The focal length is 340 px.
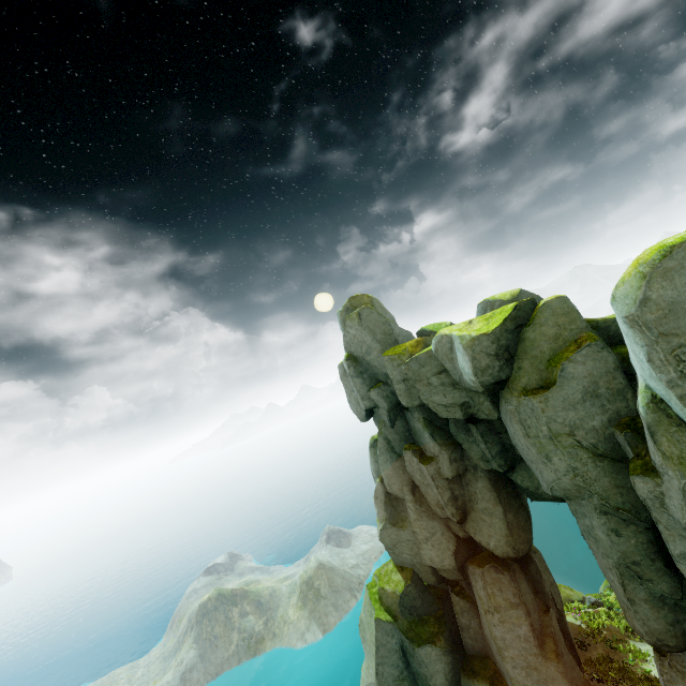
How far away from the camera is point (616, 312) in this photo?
20.9 ft

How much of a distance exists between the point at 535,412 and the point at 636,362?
8.81ft

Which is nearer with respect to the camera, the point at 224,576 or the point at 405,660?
the point at 405,660

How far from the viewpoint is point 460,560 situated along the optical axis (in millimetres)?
15508

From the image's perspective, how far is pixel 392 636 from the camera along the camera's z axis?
1579 centimetres

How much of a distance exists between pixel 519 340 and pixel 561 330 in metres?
1.08

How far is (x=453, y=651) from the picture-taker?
15.5 metres

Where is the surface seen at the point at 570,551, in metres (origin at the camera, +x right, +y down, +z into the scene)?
(30.15, 27.60, 45.41)

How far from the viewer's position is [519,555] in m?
13.8

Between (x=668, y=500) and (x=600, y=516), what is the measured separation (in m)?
2.02

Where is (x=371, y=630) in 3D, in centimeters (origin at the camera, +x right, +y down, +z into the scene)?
(135, 1371, 1634)

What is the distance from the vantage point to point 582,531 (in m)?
9.77

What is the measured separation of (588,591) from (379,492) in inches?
1589

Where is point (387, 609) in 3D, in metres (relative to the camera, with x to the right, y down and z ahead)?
(2.16, 12.95, 16.67)

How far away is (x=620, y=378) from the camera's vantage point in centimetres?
861

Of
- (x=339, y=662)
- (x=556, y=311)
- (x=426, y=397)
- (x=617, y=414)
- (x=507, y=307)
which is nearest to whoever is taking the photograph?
(x=617, y=414)

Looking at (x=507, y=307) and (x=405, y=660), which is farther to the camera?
(x=405, y=660)

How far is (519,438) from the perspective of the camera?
9641 mm

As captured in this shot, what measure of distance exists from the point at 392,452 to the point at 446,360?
695 cm

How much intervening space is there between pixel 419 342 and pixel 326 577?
149 ft

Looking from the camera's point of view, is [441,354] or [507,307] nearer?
[507,307]

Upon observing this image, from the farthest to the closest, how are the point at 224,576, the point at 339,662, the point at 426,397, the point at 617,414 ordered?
the point at 224,576
the point at 339,662
the point at 426,397
the point at 617,414

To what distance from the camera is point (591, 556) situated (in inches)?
1705
